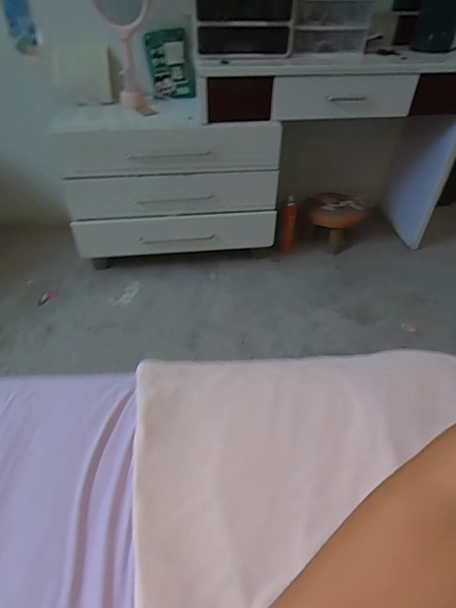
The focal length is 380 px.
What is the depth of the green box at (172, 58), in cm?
161.3
